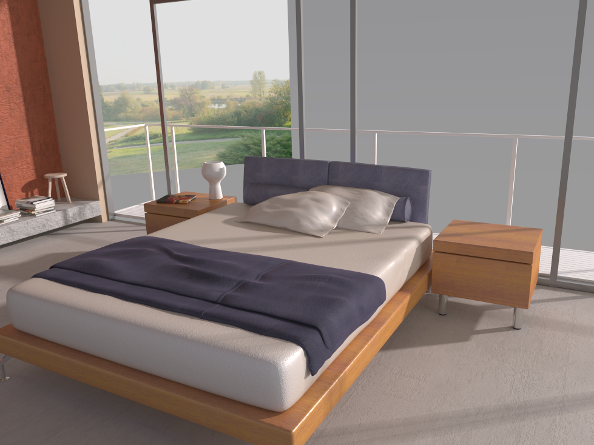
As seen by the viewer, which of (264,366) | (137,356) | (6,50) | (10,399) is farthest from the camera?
(6,50)

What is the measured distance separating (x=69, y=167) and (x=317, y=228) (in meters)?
3.98

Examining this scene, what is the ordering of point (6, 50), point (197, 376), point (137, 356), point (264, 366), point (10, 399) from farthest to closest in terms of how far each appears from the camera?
point (6, 50)
point (10, 399)
point (137, 356)
point (197, 376)
point (264, 366)

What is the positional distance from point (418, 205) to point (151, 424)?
244 centimetres

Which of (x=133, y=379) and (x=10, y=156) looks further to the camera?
(x=10, y=156)

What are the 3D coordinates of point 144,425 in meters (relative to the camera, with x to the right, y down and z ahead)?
(-0.76, 1.01, 2.69)

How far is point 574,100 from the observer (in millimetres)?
3804

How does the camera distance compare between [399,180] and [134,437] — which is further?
[399,180]

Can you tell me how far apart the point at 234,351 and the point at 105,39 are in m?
21.7

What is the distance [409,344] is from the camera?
3394mm

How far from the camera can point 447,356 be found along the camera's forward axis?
3.24m

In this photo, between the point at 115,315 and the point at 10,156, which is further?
the point at 10,156

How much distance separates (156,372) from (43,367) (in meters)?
0.79

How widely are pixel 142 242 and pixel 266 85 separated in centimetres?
2130

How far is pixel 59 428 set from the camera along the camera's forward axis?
106 inches

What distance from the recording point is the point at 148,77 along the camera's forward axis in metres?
22.1

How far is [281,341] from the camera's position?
2.32 m

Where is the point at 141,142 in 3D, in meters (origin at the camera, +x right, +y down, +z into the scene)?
(-6.55, -3.35, 22.66)

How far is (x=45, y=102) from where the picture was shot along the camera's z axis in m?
6.26

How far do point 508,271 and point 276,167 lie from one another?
2119 mm

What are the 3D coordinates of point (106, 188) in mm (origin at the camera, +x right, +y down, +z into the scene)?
(-2261, -400, 6406)

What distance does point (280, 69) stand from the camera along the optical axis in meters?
24.0

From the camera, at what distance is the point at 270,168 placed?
469 centimetres
